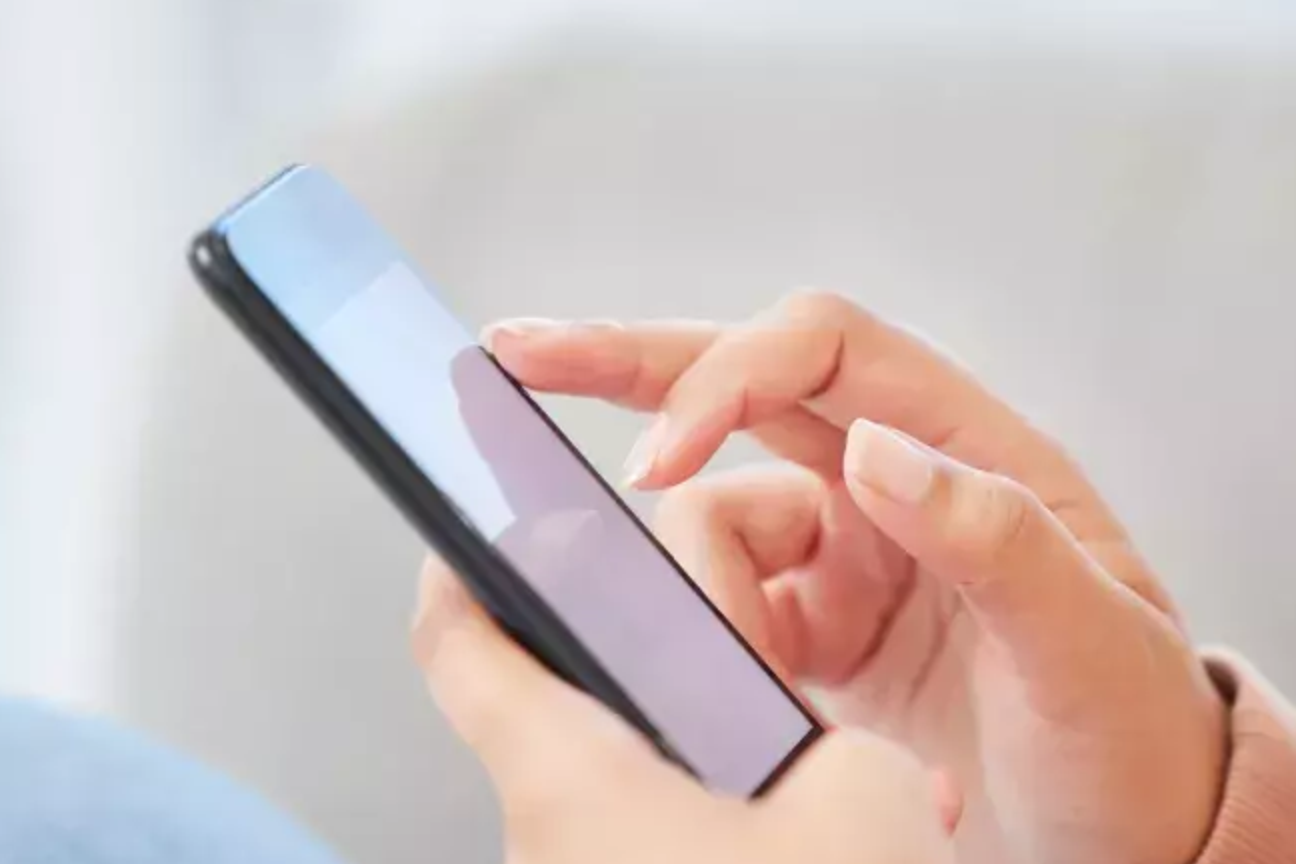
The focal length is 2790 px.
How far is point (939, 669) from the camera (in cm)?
60.1
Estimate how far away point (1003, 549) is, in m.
0.517
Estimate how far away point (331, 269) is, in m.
0.521
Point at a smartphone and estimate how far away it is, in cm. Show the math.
Position in the image: (495, 479)
Edges: (235, 205), (773, 781)
Span in pixels = √((773 - 235)² + (781 - 205)²) = 788 px
True span ≈ 14.6 cm
Depth = focal length · true span / span in pixels = 2790 · 14.6 / 788 = 51.7 cm
